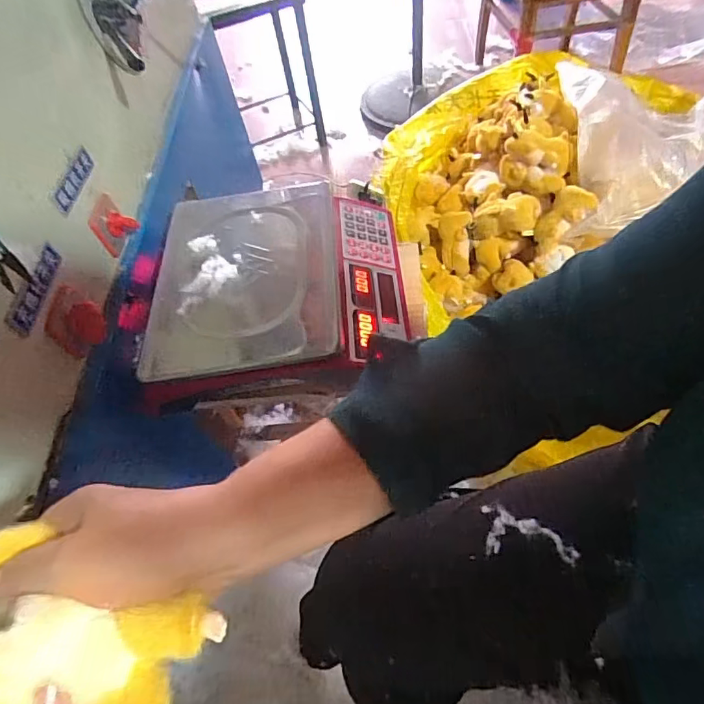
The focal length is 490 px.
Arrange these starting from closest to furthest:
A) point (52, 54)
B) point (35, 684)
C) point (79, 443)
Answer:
point (35, 684), point (52, 54), point (79, 443)

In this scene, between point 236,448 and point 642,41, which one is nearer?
point 236,448

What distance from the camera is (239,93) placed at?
1.898m

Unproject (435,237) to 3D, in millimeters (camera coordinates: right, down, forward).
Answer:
(213, -296, 1197)

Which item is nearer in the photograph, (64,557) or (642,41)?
(64,557)

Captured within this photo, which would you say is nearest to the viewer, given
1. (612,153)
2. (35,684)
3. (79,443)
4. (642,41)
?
(35,684)

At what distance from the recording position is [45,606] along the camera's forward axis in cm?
24.0

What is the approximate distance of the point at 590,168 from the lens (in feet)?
3.207

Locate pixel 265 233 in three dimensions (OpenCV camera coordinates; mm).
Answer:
(-112, -163, 657)

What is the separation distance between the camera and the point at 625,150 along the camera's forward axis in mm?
986

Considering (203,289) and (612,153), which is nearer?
(203,289)

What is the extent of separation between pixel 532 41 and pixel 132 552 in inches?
68.31

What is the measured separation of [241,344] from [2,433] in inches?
9.24

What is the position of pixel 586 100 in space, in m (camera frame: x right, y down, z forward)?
(0.520, -0.563, 0.993)

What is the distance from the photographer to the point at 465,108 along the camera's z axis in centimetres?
134.3

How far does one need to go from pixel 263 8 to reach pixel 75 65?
0.845 m

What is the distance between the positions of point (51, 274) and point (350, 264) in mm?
330

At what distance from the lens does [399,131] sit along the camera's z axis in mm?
1228

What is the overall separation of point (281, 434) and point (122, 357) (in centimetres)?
25.5

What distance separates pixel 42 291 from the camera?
0.517 metres

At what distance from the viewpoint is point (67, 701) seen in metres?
0.239

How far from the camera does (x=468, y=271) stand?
1.151 m

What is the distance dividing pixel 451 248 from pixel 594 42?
1269 millimetres
